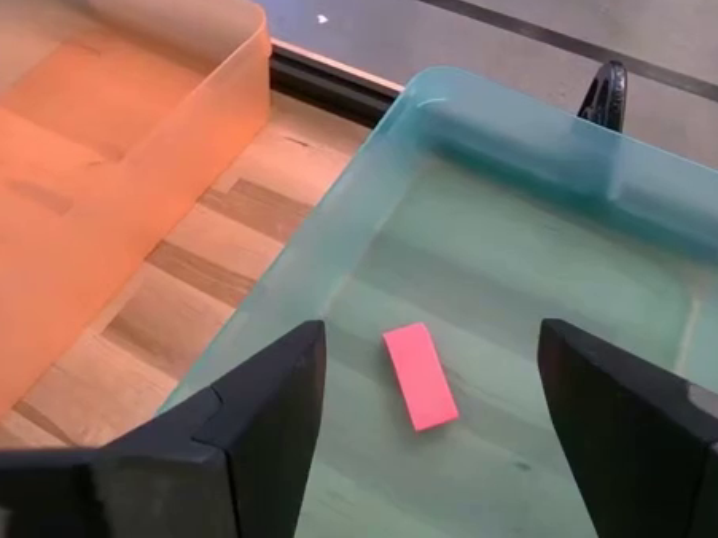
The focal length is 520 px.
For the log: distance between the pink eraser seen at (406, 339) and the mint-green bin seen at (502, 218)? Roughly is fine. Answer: about 0.09 m
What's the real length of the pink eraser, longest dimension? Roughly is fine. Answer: about 0.05 m
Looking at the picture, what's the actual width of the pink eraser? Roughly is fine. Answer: about 0.02 m
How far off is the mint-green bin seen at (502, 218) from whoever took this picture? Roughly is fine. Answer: about 0.29 m
